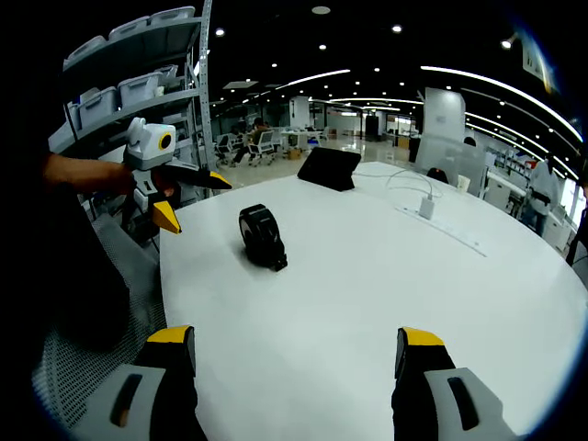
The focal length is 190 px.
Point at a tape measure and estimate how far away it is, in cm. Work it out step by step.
Pixel: (264, 245)
Edges: (251, 207), (271, 266)
Span in pixels = √((271 − 251)² + (266 − 207)²) = 62 px
Real span ≈ 10.0 cm
Depth = focal length × real span ÷ span in pixels = 190 × 10.0 ÷ 62 = 30.6 cm
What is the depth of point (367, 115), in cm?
433.7
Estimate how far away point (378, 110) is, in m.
4.32
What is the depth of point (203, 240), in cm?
38.9
